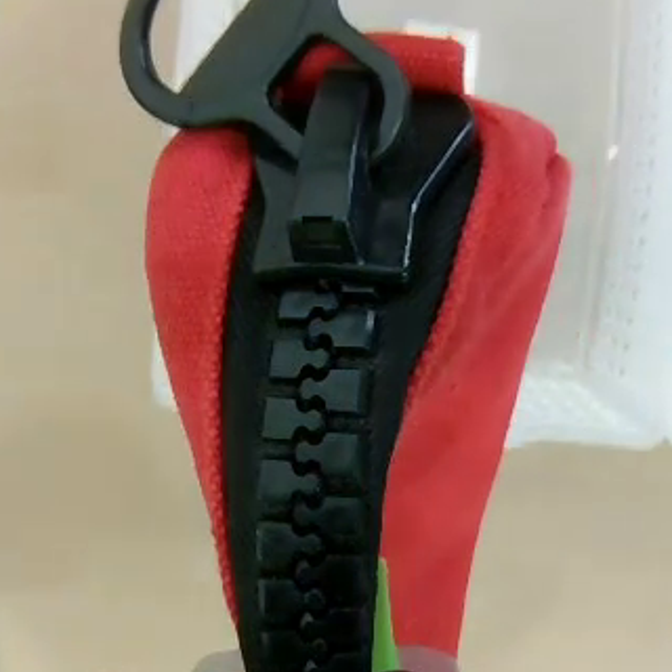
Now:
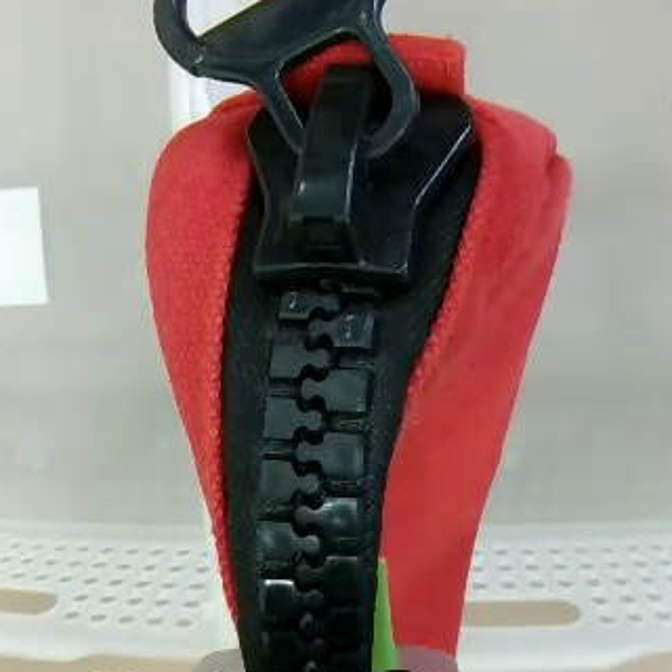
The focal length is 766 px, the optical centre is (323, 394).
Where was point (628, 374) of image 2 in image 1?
out of view
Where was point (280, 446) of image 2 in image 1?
moved
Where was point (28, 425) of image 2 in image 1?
hidden
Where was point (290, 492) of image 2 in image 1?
moved
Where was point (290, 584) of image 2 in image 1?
moved
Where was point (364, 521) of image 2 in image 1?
on the gripper
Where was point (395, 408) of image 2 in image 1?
on the gripper
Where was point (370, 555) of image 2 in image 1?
on the gripper
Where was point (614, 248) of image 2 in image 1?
out of view
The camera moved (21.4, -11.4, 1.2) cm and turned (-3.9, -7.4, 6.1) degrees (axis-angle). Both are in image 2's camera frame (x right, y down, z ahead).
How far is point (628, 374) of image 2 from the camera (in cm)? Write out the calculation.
Same point in image 1: out of view, so can't triangulate
Depth by eye ≈ 30.3 cm
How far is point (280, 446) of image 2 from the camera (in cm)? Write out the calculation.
Same point in image 1: it moved, so can't triangulate
Depth by eye ≈ 8.9 cm
